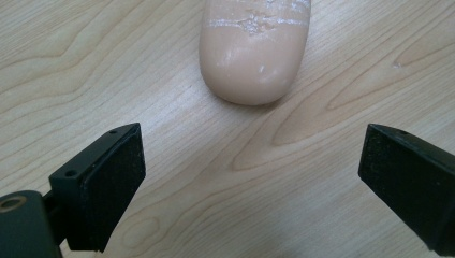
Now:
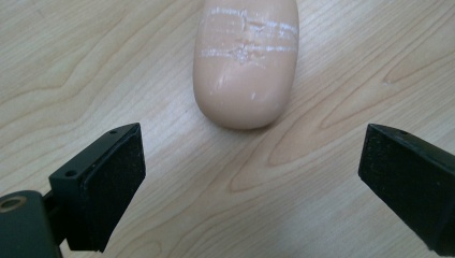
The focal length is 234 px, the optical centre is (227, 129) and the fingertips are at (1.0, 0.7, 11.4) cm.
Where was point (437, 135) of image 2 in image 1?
[445, 122]
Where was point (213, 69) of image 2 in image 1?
[220, 39]
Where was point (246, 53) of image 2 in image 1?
[256, 24]
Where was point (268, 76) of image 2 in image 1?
[278, 50]
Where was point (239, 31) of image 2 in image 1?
[250, 1]
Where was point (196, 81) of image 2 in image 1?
[203, 52]
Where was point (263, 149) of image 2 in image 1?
[268, 128]
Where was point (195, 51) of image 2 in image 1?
[203, 22]
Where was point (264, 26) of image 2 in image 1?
out of view
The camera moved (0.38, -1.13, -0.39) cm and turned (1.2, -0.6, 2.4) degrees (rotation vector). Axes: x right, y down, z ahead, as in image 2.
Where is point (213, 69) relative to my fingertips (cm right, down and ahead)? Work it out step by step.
In image 1: (220, 39)
Lens distortion: small
Corrected for the turn = (220, 39) rotated by (-1.2, 0.6, -2.4) degrees = (219, 45)
Parallax in y = 45 − 69 = -24 px
Pixels from centre = 45 − 129 = -84 px
Depth = (focal length × move down − pixels from centre × move ahead) / parallax = (234 × (-1.13) − (-84) × (-0.39)) / (-24) = (-264.42 − 32.76) / (-24) = -297.18 / (-24) = 12.4 cm
Right of the camera = (x − centre x) × depth / focal length = (213 − 227) × 12.4 / 234 = -0.7 cm
Down from the camera = (y − centre y) × depth / focal length = (69 − 129) × 12.4 / 234 = -3.2 cm
Offset = (right, down, depth) − fingertips = (-0.7, -3.2, 12.4) − (1.0, 0.7, 11.4) = (-1.7, -3.9, 1.0) cm
If I closed now, would that point be between the fingertips? no
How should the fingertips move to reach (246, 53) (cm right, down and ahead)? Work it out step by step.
In image 1: (256, 24)
Lens distortion: small
Corrected for the turn = (256, 24) rotated by (-1.2, 0.6, -2.4) degrees = (254, 29)
Parallax in y = 29 − 53 = -24 px
Pixels from centre = 29 − 129 = -100 px
Depth = (focal length × move down − pixels from centre × move ahead) / parallax = (234 × (-1.13) − (-100) × (-0.39)) / (-24) = (-264.42 − 39) / (-24) = -303.42 / (-24) = 12.6 cm
Right of the camera = (x − centre x) × depth / focal length = (246 − 227) × 12.6 / 234 = 1.0 cm
Down from the camera = (y − centre y) × depth / focal length = (53 − 129) × 12.6 / 234 = -4.1 cm
Offset = (right, down, depth) − fingertips = (1.0, -4.1, 12.6) − (1.0, 0.7, 11.4) = (0.0, -4.8, 1.2) cm
If I closed now, would that point be between the fingertips? no
